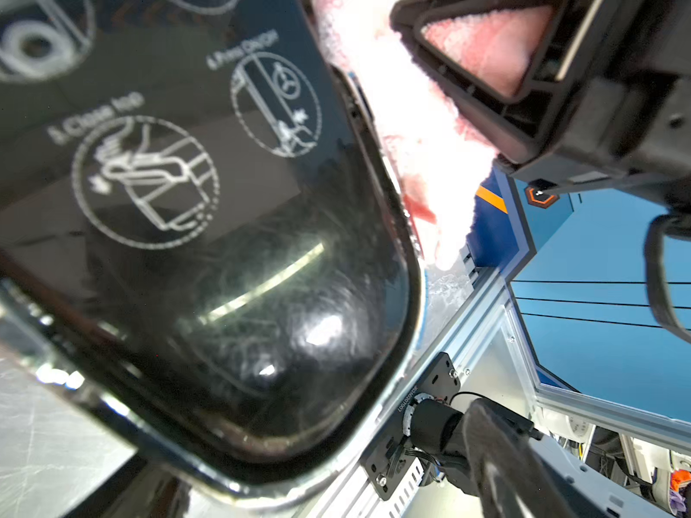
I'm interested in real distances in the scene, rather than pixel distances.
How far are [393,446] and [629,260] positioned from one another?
410mm

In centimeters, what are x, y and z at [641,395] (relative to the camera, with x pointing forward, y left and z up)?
(50.8, -49.7, -21.5)

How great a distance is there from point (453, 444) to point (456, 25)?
362 mm

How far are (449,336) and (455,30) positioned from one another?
43.4 cm

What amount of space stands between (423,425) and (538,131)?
371 millimetres

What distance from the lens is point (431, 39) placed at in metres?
0.119

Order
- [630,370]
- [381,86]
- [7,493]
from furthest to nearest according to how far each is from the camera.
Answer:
[630,370]
[7,493]
[381,86]

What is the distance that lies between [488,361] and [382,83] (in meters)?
0.544

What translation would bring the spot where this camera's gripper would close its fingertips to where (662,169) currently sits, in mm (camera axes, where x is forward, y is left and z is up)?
(-16, -88, 71)

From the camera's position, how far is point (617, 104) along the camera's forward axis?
8.2cm

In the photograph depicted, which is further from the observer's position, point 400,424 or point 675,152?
point 400,424

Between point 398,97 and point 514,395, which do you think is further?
point 514,395

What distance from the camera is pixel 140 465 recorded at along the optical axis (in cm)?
6.6

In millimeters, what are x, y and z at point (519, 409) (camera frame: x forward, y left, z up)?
(593, -344, -281)

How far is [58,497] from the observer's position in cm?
21.1

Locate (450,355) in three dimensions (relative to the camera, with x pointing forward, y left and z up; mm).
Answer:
(477, -168, -145)

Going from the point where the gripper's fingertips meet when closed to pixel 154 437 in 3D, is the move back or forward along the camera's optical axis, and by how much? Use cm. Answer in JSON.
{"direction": "back", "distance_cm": 4.4}

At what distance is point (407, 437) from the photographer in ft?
1.306

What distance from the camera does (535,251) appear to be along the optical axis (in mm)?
508

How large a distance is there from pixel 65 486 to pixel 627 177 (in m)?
0.371

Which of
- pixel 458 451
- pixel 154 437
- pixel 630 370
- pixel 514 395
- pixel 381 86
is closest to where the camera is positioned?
pixel 154 437

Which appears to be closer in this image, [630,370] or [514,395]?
[630,370]

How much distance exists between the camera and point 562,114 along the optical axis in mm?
97

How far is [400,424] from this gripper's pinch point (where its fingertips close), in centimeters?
35.4

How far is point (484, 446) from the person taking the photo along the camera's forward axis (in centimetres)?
8.8

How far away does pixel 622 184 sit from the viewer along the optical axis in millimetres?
102

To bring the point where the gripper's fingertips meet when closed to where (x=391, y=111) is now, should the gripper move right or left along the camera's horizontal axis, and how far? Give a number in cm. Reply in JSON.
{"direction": "right", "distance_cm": 2.2}
